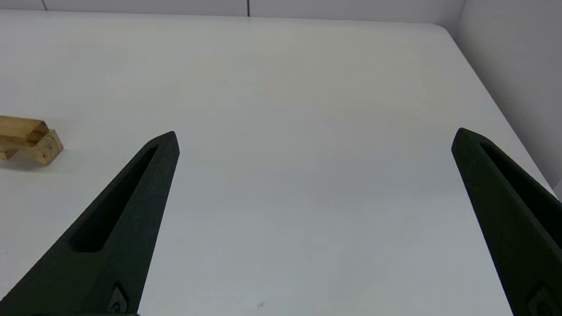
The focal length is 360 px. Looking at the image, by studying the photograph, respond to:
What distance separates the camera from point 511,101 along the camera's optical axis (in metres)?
0.492

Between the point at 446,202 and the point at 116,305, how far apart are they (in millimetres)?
338

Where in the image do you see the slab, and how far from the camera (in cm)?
(11, 127), 35.2 cm

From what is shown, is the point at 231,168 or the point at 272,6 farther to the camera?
the point at 272,6

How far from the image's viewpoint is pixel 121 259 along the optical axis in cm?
7.8

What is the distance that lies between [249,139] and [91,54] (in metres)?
0.335

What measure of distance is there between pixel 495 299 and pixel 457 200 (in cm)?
10.1

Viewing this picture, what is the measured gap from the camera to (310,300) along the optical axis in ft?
0.904

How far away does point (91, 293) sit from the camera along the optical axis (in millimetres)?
67

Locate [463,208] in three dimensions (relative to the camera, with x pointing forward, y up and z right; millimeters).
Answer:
(343, -49, 177)

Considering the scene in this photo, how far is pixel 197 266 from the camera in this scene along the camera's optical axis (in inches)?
11.63

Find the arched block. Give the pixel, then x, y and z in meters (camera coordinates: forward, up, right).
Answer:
[46,148], at (0.370, 0.010, -0.246)

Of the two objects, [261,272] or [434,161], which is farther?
[434,161]

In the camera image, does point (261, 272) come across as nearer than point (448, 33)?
Yes

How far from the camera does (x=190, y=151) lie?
398 millimetres

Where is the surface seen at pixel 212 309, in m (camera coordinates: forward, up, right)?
(0.269, -0.115, -0.052)

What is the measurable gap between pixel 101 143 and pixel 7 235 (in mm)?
130

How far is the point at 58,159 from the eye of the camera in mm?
386

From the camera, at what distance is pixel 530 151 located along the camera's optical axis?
0.449 metres
